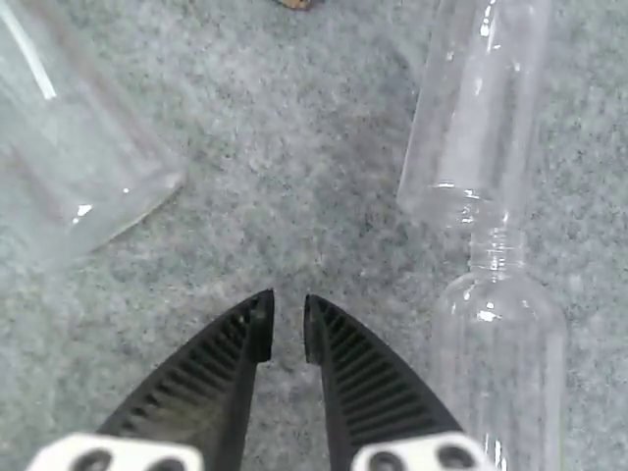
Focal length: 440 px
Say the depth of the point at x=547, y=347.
From where the picture was taken, the point at x=547, y=347 is about 176 millimetres away.
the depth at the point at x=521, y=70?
The camera is separated from the point at x=521, y=70 by 195 millimetres.
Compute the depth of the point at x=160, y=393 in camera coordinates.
In this image, the depth of the point at x=160, y=393 is roughly 90 millimetres.
